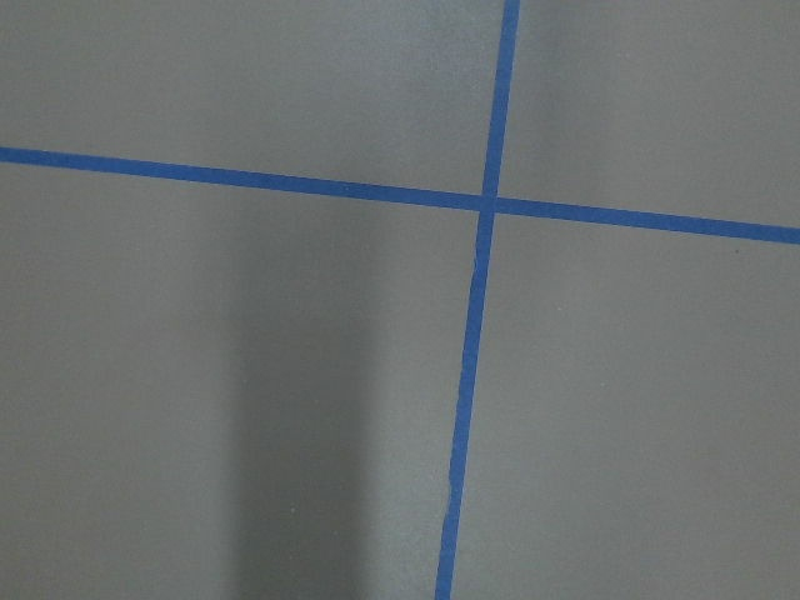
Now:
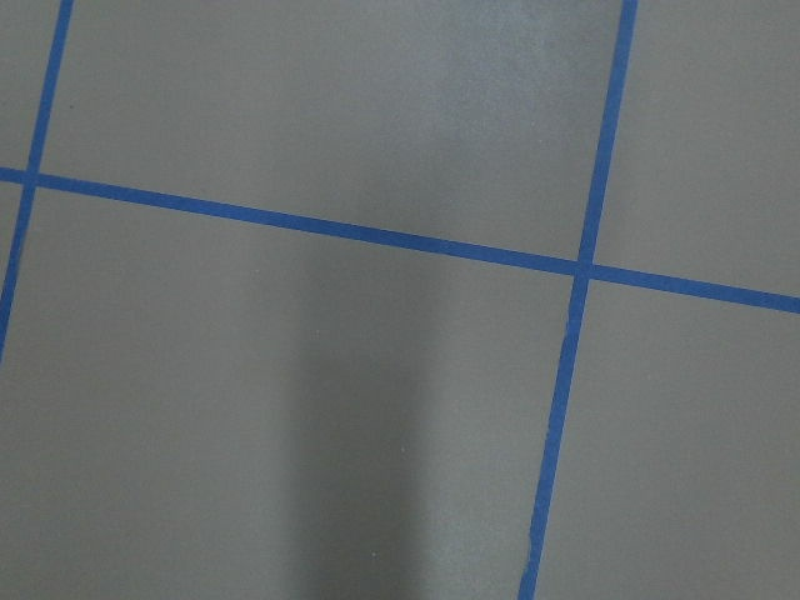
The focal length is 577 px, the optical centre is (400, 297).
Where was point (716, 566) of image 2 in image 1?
[636, 494]
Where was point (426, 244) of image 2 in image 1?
[327, 187]
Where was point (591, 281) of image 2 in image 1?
[497, 215]
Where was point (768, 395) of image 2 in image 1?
[678, 319]
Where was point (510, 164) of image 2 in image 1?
[408, 99]
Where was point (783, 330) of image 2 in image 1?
[689, 253]
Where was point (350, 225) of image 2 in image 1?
[246, 172]
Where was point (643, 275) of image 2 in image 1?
[548, 206]
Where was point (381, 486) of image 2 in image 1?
[296, 440]
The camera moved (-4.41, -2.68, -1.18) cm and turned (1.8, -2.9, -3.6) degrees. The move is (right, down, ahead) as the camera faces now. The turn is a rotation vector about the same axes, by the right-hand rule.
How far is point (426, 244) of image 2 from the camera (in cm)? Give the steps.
In image 1: (327, 187)
Lens distortion: small
Without the rotation = (327, 187) rotated by (-1.8, 2.9, 3.6) degrees = (363, 203)
Parallax in x = 363 - 426 = -63 px
Pixels from centre = 363 - 400 = -37 px
Depth = (focal length · move right - pixels from centre · move ahead) / parallax = (577 · (-4.41) - (-37) · (-1.18)) / (-63) = (-2544.57 - 43.66) / (-63) = -2588.23 / (-63) = 41.1 cm
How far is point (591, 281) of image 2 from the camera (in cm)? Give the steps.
In image 1: (497, 215)
Lens distortion: small
Without the rotation = (497, 215) rotated by (-1.8, 2.9, 3.6) degrees = (531, 240)
Parallax in x = 531 - 591 = -60 px
Pixels from centre = 531 - 400 = 131 px
Depth = (focal length · move right - pixels from centre · move ahead) / parallax = (577 · (-4.41) - 131 · (-1.18)) / (-60) = (-2544.57 - (-154.58)) / (-60) = -2389.99 / (-60) = 39.8 cm
